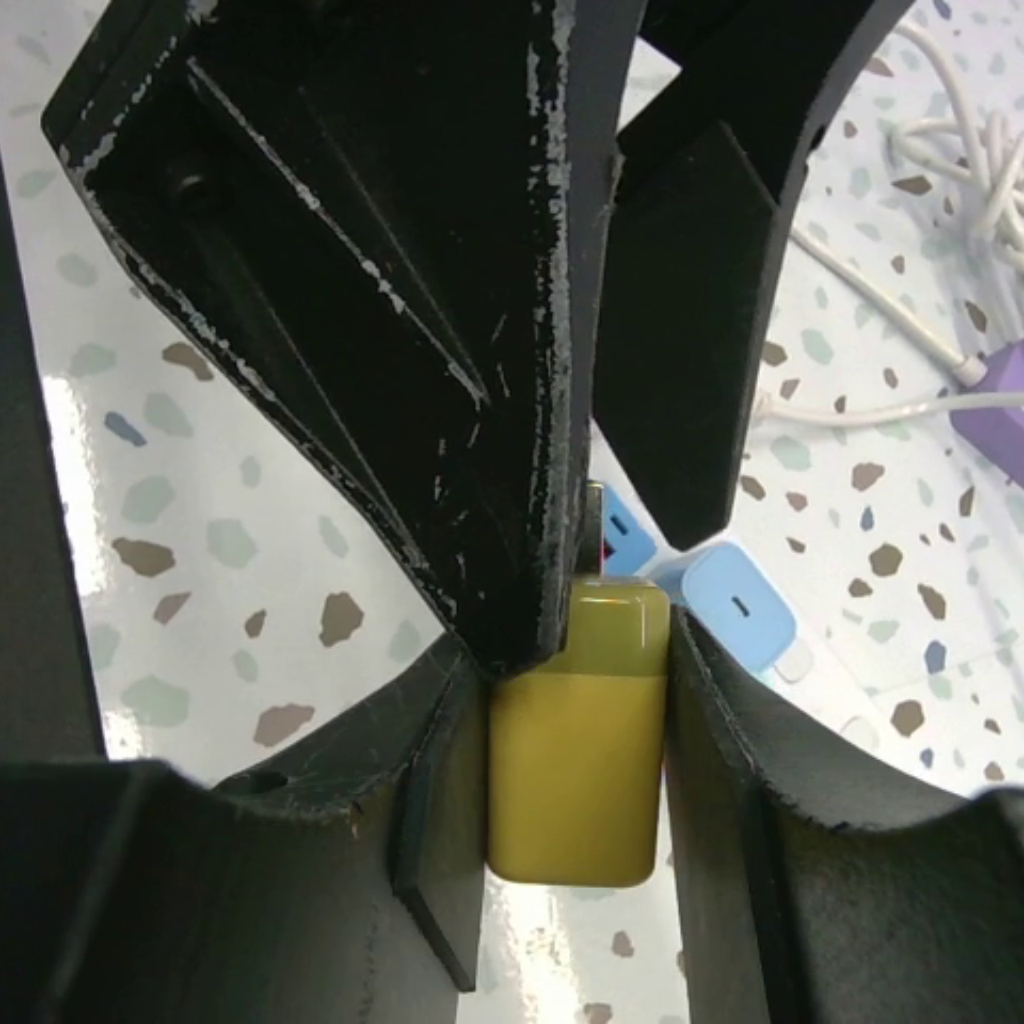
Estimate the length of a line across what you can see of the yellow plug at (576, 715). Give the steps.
True size ≈ 4.5 cm
Edge pixels: (567, 883), (585, 572)
Size in pixels = sqrt((585 - 567)^2 + (883 - 572)^2) = 312 px
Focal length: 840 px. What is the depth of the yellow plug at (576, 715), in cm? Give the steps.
Distance from the camera = focal length * true size / size in pixels = 840 * 4.5 / 312 = 12.1 cm
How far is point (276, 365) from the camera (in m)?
0.106
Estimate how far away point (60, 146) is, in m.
0.096
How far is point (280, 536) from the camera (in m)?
0.302
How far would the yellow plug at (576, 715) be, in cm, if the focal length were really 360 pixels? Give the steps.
Distance from the camera = focal length * true size / size in pixels = 360 * 4.5 / 312 = 5.2 cm
